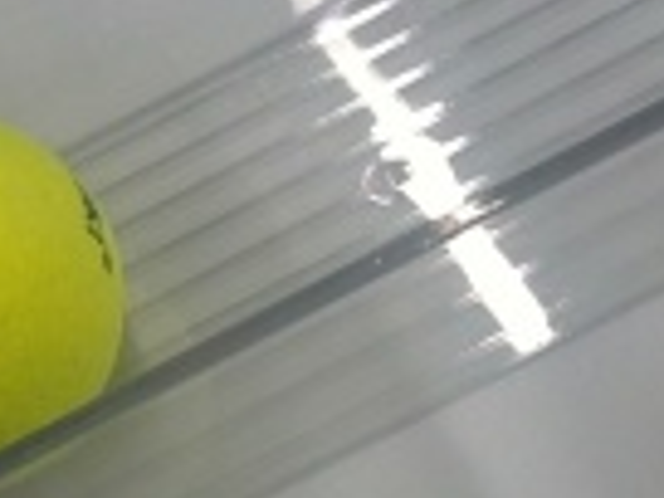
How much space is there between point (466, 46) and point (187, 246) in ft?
0.250

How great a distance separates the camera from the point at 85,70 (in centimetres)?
25.3

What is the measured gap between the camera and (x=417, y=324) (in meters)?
0.215

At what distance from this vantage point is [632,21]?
0.239 m

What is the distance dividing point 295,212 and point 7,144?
0.224 ft

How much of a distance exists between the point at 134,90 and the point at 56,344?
0.309 feet

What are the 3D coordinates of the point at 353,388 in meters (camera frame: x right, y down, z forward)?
(0.004, 0.028, 0.211)

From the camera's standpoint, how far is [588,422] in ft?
0.665

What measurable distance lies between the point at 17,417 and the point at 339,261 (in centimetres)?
7.8

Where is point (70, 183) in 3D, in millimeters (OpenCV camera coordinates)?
(-47, -12, 187)

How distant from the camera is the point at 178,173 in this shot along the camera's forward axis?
0.237 m

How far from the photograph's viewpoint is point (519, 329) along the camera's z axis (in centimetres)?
21.2

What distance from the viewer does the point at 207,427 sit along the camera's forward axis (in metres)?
0.211

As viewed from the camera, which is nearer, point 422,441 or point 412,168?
point 422,441

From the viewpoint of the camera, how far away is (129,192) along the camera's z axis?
236mm

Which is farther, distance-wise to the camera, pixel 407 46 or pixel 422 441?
pixel 407 46

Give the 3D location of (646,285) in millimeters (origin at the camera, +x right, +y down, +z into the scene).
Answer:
(61, 7, 212)

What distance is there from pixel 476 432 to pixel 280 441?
0.038 metres

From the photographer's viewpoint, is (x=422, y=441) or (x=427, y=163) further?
(x=427, y=163)

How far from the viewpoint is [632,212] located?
0.219 meters

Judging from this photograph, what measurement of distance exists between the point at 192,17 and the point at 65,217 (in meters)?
0.092
